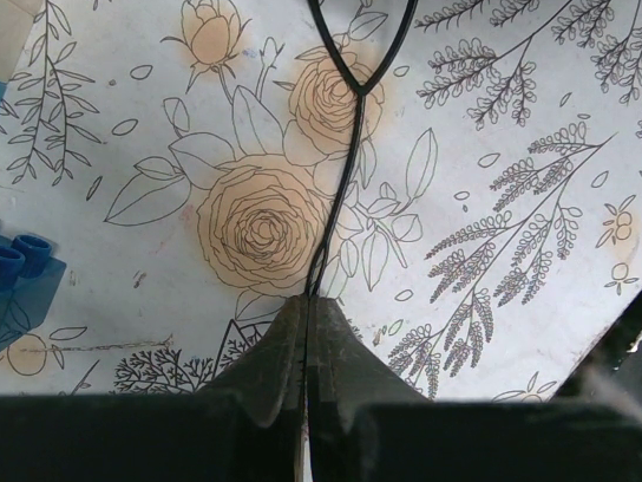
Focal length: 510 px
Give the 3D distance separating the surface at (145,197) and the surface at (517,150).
~110 millimeters
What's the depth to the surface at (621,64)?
~151 millimeters
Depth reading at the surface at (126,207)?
~142 millimeters
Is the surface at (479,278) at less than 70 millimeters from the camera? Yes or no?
No
